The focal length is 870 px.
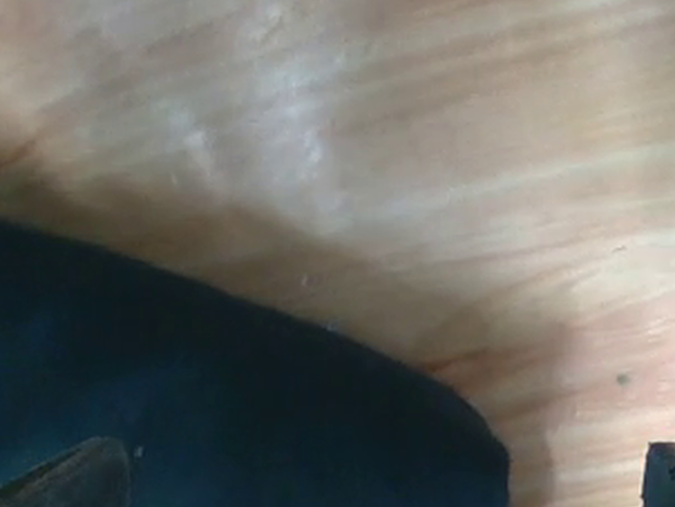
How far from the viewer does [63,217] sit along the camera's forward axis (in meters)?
0.223

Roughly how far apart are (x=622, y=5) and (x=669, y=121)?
25 mm

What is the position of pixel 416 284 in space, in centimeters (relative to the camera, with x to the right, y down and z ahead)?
(1.9, 0.8, 20.7)

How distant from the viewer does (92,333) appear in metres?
0.186

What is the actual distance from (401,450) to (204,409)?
4.2cm

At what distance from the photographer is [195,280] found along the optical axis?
0.211 metres

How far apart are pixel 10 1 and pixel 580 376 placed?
0.154 meters

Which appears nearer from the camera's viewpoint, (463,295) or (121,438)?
(121,438)

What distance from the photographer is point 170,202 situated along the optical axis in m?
0.213

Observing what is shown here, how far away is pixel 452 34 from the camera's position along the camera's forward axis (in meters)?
0.180

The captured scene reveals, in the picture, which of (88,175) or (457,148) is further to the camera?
(88,175)

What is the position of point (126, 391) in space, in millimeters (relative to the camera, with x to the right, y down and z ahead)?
(-44, 29, 184)

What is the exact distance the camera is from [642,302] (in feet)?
0.640

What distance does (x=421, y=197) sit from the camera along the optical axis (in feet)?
0.647

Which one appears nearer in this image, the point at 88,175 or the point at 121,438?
the point at 121,438

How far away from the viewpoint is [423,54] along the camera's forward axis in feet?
0.601

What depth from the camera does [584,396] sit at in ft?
0.688

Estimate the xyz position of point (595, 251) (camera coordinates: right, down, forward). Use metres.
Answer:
(0.058, -0.001, 0.193)

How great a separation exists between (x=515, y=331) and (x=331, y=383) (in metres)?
0.049

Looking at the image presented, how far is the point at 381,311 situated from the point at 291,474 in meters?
0.049
